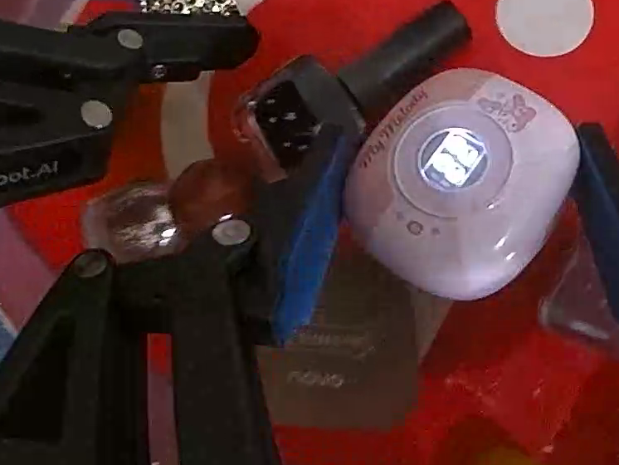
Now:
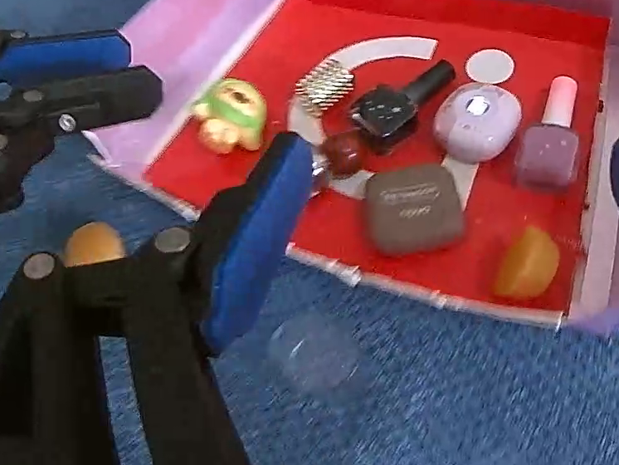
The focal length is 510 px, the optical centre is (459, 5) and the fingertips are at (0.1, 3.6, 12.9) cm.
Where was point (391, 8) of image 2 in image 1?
out of view
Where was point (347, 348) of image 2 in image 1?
out of view
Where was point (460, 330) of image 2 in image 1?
out of view
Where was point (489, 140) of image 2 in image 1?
[488, 251]
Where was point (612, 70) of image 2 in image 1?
out of view
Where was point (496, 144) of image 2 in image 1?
[505, 257]
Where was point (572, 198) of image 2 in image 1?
out of view
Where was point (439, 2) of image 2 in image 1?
out of view
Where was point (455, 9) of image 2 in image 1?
out of view
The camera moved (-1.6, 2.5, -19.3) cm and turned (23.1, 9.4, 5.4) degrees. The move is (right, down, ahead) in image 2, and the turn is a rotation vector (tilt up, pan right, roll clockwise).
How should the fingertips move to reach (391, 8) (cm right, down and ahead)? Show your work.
In image 1: out of view, so can't triangulate
Depth ≈ 38.8 cm
Right of the camera = (x − centre x) × depth ÷ focal length = (391 − 459) × 38.8 ÷ 510 = -5.2 cm
Down from the camera = (y − centre y) × depth ÷ focal length = (8 − 5) × 38.8 ÷ 510 = 0.2 cm
From the fingertips = (right, down, depth) − fingertips = (-5.2, 0.2, 38.8) − (0.1, 3.6, 12.9) = (-5.3, -3.4, 25.9) cm
Would closing now pinch that exact spot? no
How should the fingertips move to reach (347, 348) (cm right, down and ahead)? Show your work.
In image 1: out of view, so can't triangulate
Depth ≈ 19.6 cm
Right of the camera ≈ -5.2 cm
Down from the camera ≈ 16.1 cm
From the fingertips = (right, down, depth) − fingertips = (-5.2, 16.1, 19.6) − (0.1, 3.6, 12.9) = (-5.3, 12.5, 6.7) cm
Would closing now pinch that exact spot? no
